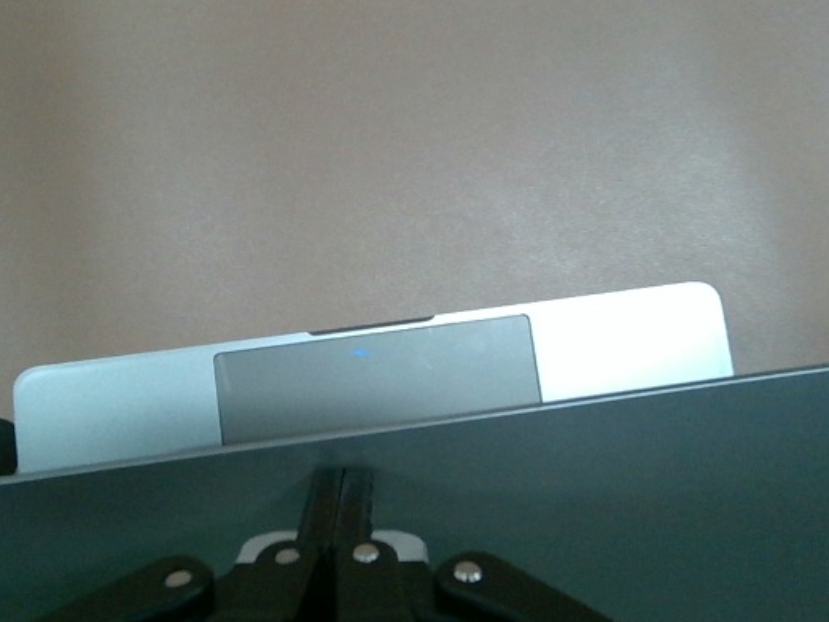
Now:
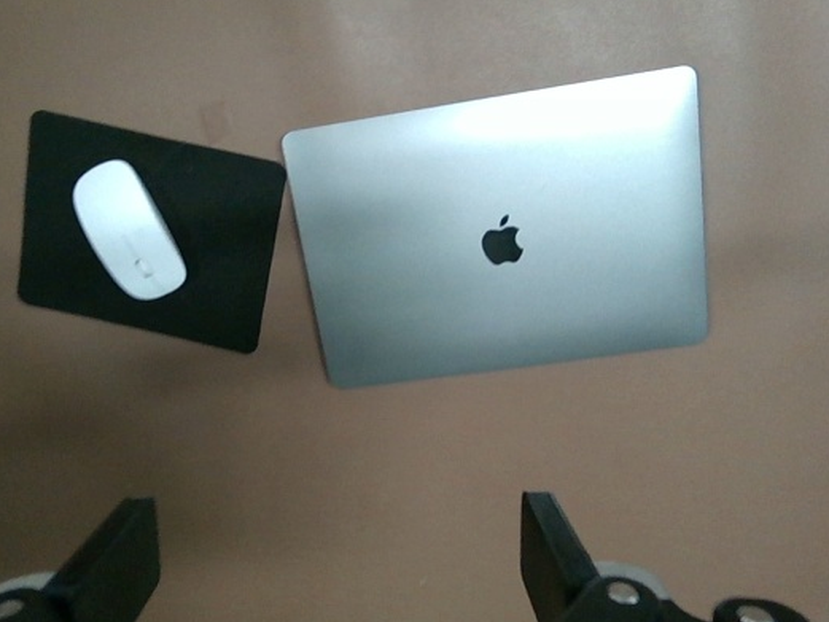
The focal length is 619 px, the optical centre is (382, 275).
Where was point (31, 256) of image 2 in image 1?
out of view
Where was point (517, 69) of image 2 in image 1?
[432, 279]
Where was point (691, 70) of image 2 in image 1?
[710, 288]
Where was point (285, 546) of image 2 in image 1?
out of view
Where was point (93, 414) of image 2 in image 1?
out of view
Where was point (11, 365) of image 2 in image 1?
out of view
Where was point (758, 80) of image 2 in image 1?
[814, 307]
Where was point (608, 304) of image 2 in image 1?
out of view
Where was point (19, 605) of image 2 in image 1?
on the gripper
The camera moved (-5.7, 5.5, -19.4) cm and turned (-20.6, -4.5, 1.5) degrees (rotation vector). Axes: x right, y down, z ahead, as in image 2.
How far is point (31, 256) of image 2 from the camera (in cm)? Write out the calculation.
Match in image 1: out of view, so can't triangulate
Estimated depth ≈ 50.7 cm
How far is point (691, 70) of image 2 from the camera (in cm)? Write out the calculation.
Match in image 1: (710, 288)
Lens distortion: small
With the camera's turn undone = (710, 288) rotated by (20.6, 4.5, -1.5) degrees = (797, 41)
Shift in x = 797 - 691 = 106 px
Pixels from centre = 797 - 382 = 415 px
Depth = (focal length * move right - pixels from centre * move ahead) / shift = (619 * (-5.7) - 415 * (-19.4)) / 106 = (-3528.3 - (-8051)) / 106 = 4522.7 / 106 = 42.7 cm
